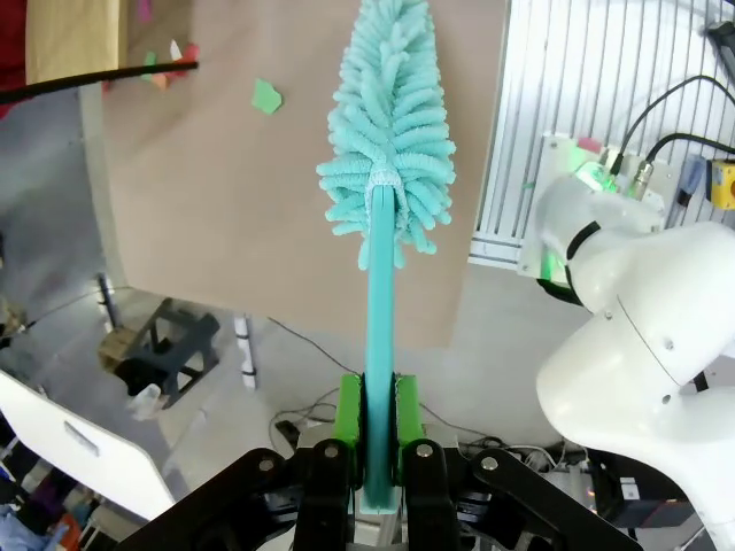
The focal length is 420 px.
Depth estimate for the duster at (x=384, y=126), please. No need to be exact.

0.2 metres

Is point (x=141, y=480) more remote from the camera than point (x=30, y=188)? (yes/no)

no

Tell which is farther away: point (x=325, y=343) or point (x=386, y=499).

point (x=325, y=343)

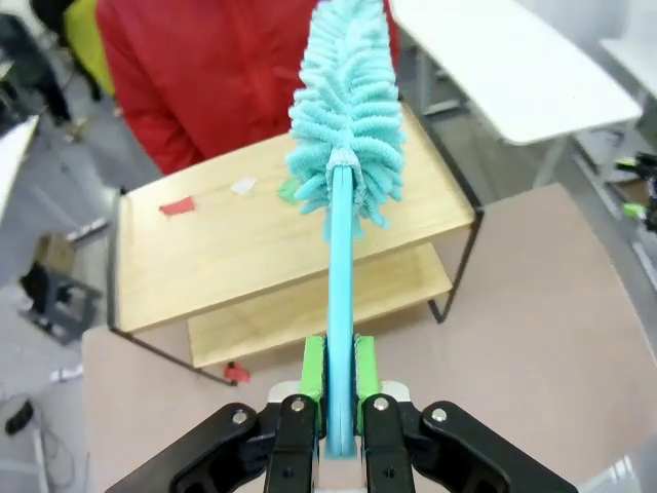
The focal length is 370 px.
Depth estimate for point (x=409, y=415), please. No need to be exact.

0.1 metres

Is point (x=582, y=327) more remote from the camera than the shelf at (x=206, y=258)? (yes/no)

yes

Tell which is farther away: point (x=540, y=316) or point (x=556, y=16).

point (x=556, y=16)

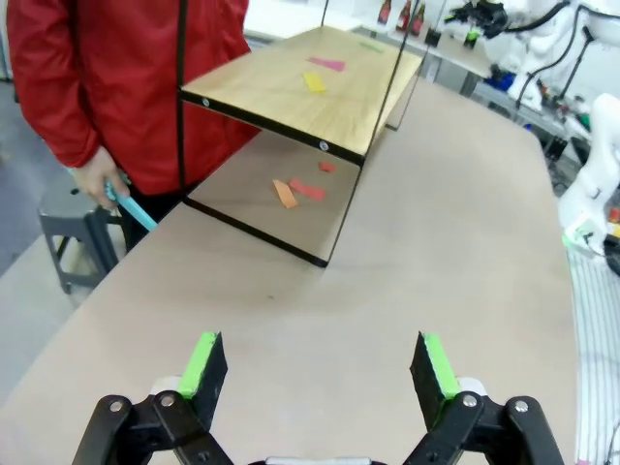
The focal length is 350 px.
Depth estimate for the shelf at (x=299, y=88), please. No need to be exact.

0.4 metres

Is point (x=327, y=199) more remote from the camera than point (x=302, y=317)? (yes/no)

yes

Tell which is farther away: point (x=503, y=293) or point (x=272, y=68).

point (x=503, y=293)

